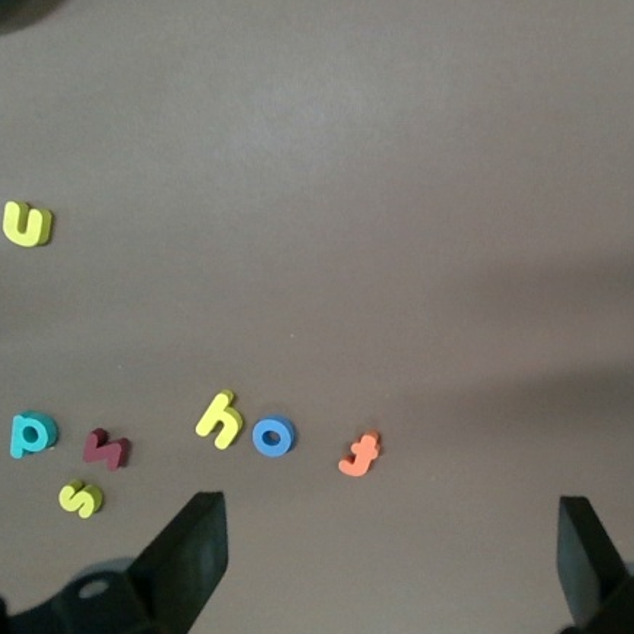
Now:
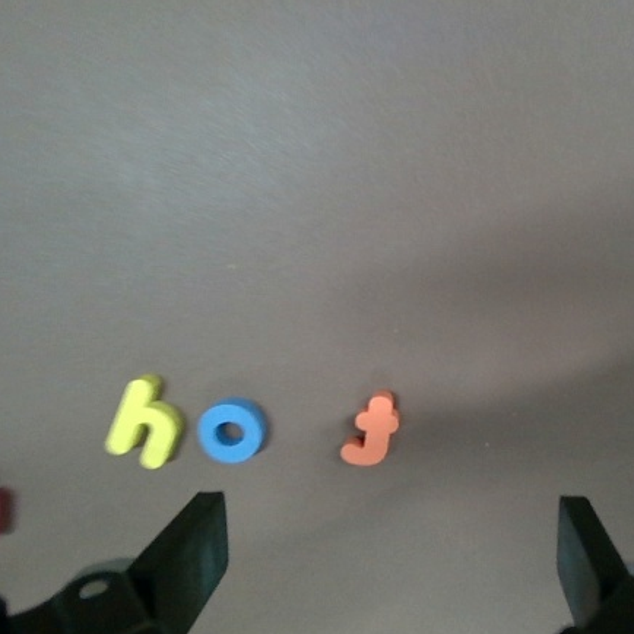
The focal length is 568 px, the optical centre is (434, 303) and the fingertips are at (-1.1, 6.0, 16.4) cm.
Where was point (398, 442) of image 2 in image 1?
[377, 464]
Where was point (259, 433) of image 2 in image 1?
[289, 440]
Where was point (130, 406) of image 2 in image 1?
[213, 409]
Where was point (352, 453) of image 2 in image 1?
[345, 467]
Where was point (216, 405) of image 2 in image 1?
[266, 419]
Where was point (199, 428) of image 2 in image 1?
[253, 431]
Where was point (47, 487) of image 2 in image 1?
[155, 444]
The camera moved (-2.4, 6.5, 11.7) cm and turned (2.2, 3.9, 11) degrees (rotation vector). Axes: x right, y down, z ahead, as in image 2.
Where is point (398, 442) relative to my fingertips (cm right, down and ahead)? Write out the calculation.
In image 1: (377, 464)
Lens distortion: small
Without the rotation = (377, 464) rotated by (-2.2, -3.9, -11) degrees = (372, 501)
Shift in y = 501 - 442 = 59 px
Pixels from centre = 501 - 303 = 198 px
Depth = (focal length · move down - pixels from centre · move ahead) / shift = (568 · 6.5 - 198 · 11.7) / 59 = (3692 - 2316.6) / 59 = 1375.4 / 59 = 23.3 cm
Right of the camera = (x - centre x) · depth / focal length = (398 - 434) · 23.3 / 568 = -1.5 cm
Down from the camera = (y - centre y) · depth / focal length = (442 - 303) · 23.3 / 568 = 5.7 cm
From the fingertips = (right, down, depth) - fingertips = (-1.5, 5.7, 23.3) - (-1.1, 6.0, 16.4) = (-0.4, -0.3, 6.9) cm
Between the fingers? no
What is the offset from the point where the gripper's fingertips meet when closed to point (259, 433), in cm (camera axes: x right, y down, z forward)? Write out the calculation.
In image 1: (289, 440)
Lens distortion: small
Without the rotation = (289, 440) rotated by (-2.2, -3.9, -11) degrees = (277, 496)
Shift in y = 496 - 433 = 63 px
Pixels from centre = 496 - 303 = 193 px
Depth = (focal length · move down - pixels from centre · move ahead) / shift = (568 · 6.5 - 193 · 11.7) / 63 = (3692 - 2258.1) / 63 = 1433.9 / 63 = 22.8 cm
Right of the camera = (x - centre x) · depth / focal length = (259 - 434) · 22.8 / 568 = -7.0 cm
Down from the camera = (y - centre y) · depth / focal length = (433 - 303) · 22.8 / 568 = 5.2 cm
From the fingertips = (right, down, depth) - fingertips = (-7.0, 5.2, 22.8) - (-1.1, 6.0, 16.4) = (-5.9, -0.8, 6.4) cm
Between the fingers? no
